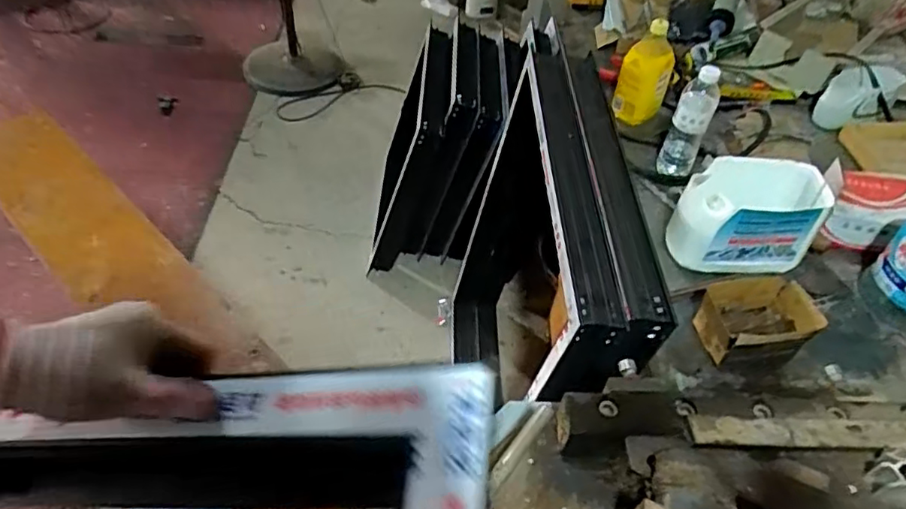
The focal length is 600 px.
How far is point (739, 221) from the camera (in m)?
0.890
